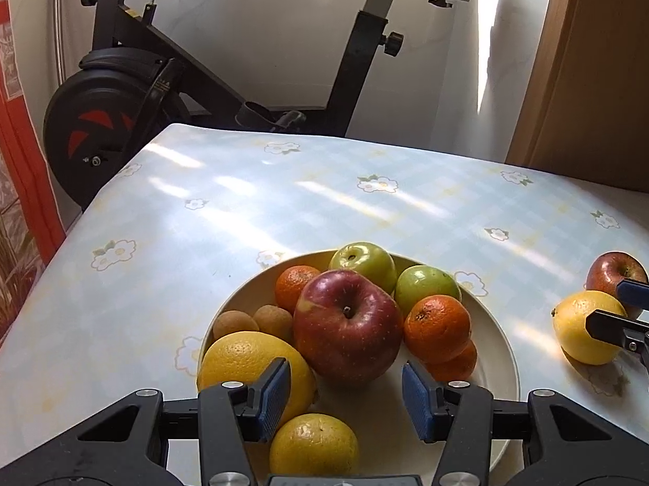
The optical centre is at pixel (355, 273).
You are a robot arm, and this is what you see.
What is the position of the red apple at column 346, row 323 expressed in the camera frame? Axes: x right, y down, z forward. Answer in m.
Answer: (0.001, 0.025, 0.200)
